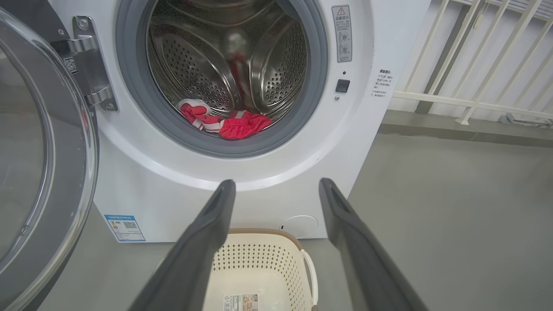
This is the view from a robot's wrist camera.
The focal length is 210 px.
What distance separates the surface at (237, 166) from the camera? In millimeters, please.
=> About 454 mm.
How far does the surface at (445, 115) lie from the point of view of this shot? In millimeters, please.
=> About 1413 mm.
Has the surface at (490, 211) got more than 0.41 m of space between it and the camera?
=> yep
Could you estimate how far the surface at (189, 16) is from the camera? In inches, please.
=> 21.6 in from the camera.
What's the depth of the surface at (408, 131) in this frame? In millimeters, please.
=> Estimated at 1272 mm.
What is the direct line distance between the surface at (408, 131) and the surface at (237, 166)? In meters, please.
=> About 1.216 m apart.
